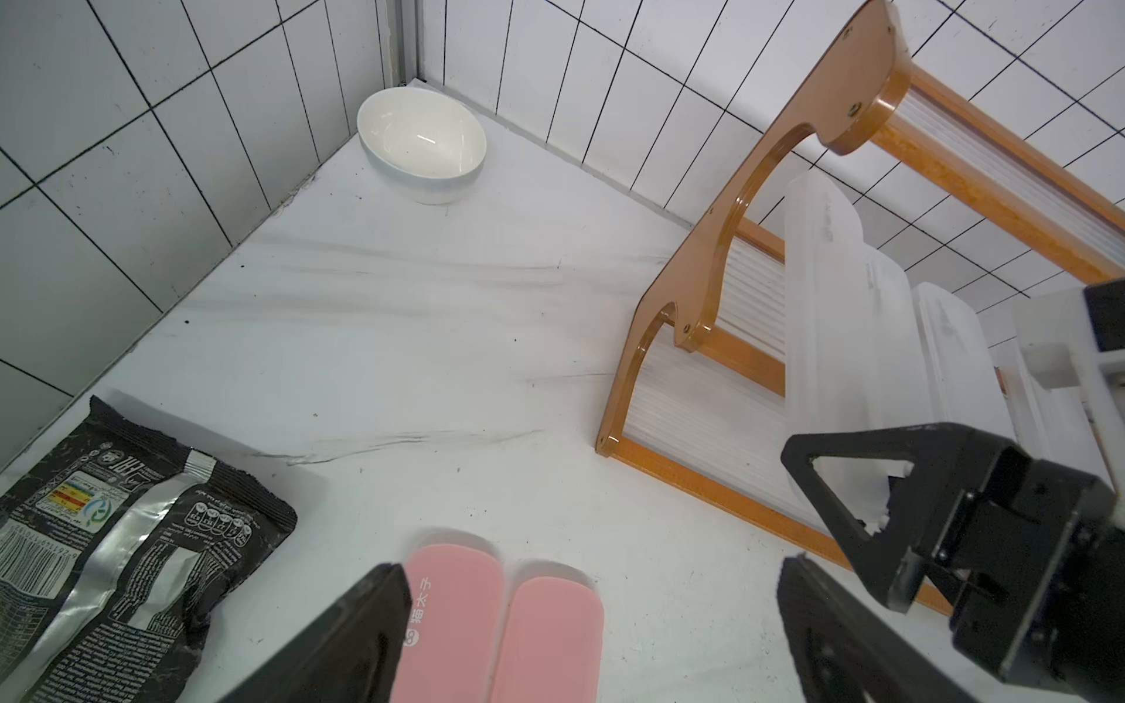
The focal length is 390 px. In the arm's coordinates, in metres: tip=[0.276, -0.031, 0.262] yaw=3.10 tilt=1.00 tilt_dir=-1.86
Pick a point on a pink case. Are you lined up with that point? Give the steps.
Pink case: pixel (548, 662)
Going straight down, the gripper lands at: (465, 576)
Gap right in the image ≈ 0.070 m
Gap up in the image ≈ -0.053 m
Image right, in the arm's axes = (cos(yaw), sin(yaw)) = (cos(3.10), sin(3.10)) = (-0.999, 0.042)
Image up, in the arm's axes = (-sin(yaw), cos(yaw)) = (-0.042, -0.999)
Move = gap right * image right + gap up * image up = 0.070 * (-0.999, 0.042) + (-0.053) * (-0.042, -0.999) = (-0.068, 0.056) m
Target = tip + move = (0.276, -0.031) + (-0.068, 0.056) = (0.208, 0.025) m
Distance to move = sqrt((-0.068)^2 + 0.056^2) = 0.088 m
Lined up (within 0.02 m)? 0.088 >= 0.02, so no
